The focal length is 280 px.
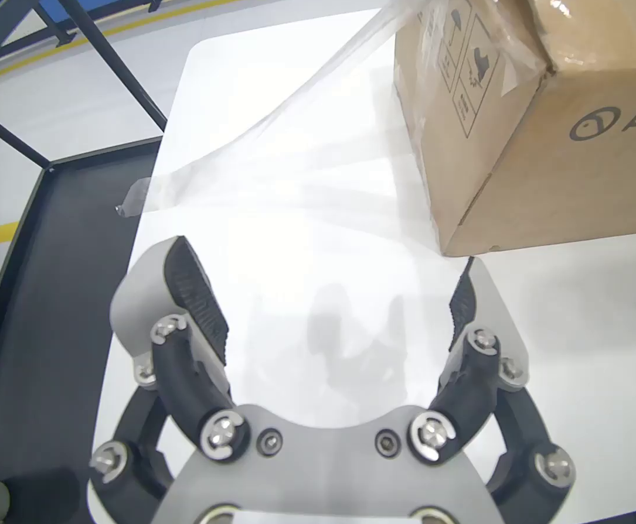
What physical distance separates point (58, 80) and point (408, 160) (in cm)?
241.3

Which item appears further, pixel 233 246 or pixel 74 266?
pixel 74 266

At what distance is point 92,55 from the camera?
1666 millimetres

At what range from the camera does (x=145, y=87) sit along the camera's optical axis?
4.743ft

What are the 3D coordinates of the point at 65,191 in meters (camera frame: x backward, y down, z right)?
(-0.654, -0.169, -0.608)

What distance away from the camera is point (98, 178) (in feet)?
2.134

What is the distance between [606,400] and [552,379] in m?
0.039

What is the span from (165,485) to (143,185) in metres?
0.330

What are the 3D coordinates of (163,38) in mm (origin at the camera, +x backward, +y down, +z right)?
(-1634, -1403, -980)

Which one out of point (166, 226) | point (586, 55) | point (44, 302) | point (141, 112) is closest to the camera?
point (586, 55)

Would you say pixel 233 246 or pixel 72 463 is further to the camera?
pixel 72 463

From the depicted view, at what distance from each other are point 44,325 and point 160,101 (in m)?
1.304

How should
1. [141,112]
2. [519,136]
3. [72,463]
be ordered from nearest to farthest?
1. [519,136]
2. [72,463]
3. [141,112]

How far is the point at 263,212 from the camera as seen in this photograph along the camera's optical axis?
0.277 metres

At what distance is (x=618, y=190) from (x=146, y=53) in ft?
7.374

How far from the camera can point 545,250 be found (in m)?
0.218

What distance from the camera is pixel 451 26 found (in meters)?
0.140

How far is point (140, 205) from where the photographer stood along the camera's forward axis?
12.15 inches

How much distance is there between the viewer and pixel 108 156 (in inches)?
26.06

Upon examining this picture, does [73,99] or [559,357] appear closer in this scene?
[559,357]

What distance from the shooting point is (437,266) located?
0.229 meters

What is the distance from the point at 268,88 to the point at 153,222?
220 mm

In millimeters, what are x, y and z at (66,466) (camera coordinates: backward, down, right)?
(-424, 319, -390)
